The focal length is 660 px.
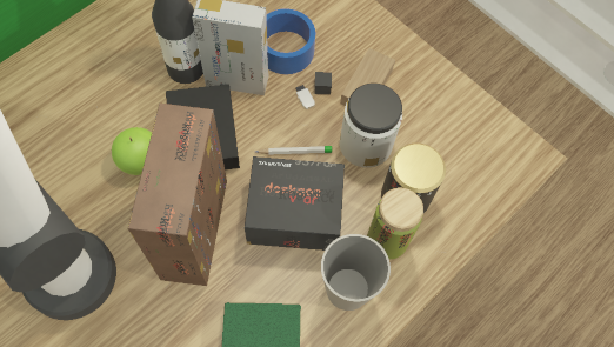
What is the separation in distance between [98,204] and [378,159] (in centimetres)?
41.2

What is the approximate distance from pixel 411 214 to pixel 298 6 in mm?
468

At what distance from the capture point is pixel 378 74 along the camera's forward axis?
40.59 inches

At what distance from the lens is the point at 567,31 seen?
7.048 ft

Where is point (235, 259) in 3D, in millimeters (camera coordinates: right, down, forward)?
(-100, 121, 929)

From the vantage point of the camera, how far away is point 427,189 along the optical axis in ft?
2.837

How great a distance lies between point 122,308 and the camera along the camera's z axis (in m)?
0.896

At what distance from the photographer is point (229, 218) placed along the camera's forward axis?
95.4 cm

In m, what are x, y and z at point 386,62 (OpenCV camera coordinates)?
(0.126, -0.176, 1.041)

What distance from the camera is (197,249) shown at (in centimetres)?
79.5

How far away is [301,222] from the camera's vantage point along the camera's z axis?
88.0cm

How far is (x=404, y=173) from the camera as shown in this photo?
2.859 ft

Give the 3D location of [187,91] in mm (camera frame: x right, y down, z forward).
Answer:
(-180, -124, 994)

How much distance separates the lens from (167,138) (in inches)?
30.13

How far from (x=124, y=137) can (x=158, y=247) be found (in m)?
0.230
